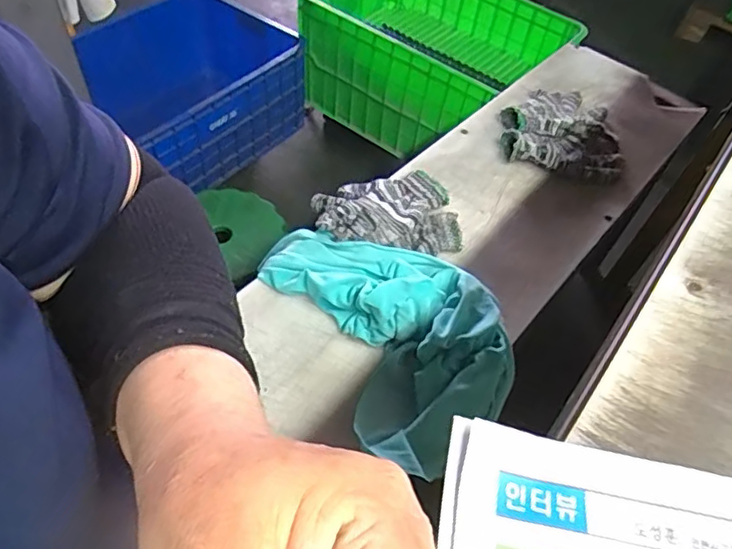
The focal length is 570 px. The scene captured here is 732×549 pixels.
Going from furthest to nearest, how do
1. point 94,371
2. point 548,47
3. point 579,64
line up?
point 548,47
point 579,64
point 94,371

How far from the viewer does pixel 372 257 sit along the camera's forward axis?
2.506ft

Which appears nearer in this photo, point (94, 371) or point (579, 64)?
point (94, 371)

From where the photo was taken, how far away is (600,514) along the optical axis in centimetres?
25.1

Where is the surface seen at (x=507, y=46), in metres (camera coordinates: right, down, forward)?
(0.401, -0.649, 1.603)

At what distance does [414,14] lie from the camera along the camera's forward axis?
5.629 feet

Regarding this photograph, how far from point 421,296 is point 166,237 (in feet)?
1.468

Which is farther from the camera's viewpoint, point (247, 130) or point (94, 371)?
point (247, 130)

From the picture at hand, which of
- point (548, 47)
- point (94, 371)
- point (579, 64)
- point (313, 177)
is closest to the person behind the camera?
point (94, 371)

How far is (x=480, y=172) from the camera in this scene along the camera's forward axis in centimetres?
92.6

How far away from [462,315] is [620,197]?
39.6 centimetres

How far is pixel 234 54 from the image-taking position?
164.8cm

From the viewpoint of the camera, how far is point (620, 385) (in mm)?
295

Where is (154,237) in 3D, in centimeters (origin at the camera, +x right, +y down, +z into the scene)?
(-10.5, -1.9, 28.1)

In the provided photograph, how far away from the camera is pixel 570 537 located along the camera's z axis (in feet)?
0.803

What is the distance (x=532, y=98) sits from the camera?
105.0 cm

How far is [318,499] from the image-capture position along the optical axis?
14.5 cm

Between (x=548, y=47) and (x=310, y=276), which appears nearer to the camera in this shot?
(x=310, y=276)

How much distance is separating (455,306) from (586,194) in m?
0.356

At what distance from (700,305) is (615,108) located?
88.0cm

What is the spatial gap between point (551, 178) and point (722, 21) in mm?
1790

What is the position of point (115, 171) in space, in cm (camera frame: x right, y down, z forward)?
(-12.6, -5.2, 28.6)

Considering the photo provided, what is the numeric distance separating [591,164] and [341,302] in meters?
0.511
